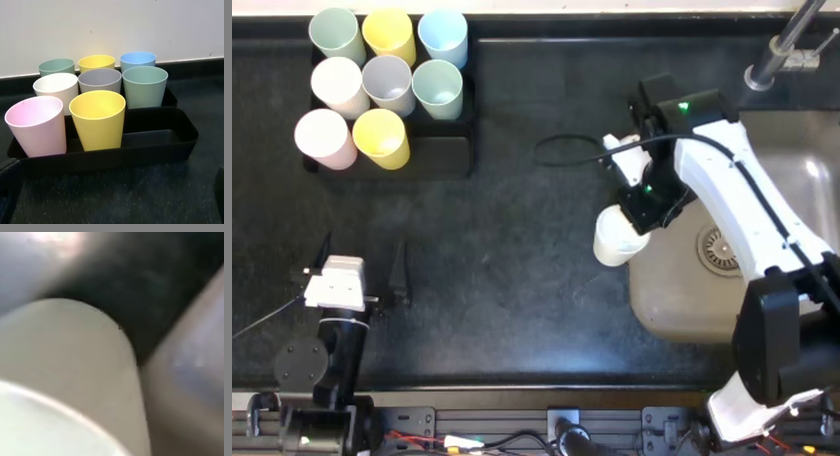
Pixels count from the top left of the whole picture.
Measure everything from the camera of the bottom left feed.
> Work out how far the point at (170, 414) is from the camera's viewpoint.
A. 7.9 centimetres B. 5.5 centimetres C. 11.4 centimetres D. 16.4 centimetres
D
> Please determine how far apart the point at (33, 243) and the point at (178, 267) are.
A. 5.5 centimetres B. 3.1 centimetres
A
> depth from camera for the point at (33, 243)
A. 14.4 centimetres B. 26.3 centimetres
A
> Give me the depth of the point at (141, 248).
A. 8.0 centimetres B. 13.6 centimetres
B
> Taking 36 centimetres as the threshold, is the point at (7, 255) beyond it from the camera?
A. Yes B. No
B
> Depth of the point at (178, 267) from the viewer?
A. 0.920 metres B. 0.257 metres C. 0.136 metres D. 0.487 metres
C
